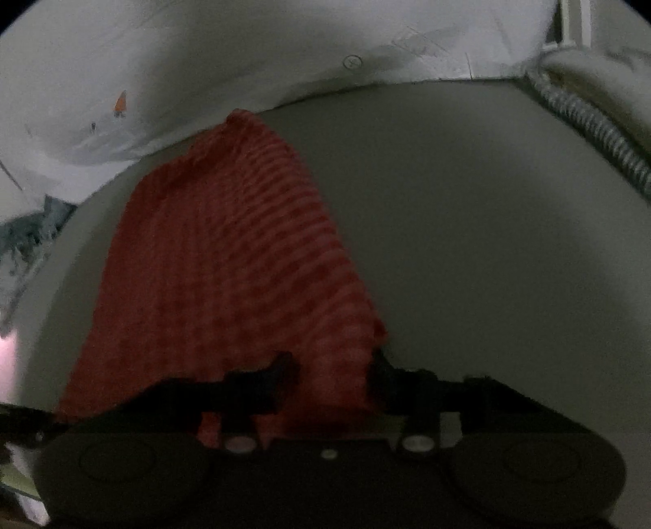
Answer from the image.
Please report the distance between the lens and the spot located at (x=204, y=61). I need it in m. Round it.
0.37
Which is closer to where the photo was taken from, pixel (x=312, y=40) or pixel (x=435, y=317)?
pixel (x=435, y=317)
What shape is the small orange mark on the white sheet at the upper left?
Roughly a teardrop or triangle
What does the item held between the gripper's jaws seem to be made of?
It seems to be made of soft woven fabric.
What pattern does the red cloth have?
It has a small checked pattern in lighter and darker red.
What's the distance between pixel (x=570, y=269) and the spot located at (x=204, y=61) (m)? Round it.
0.56
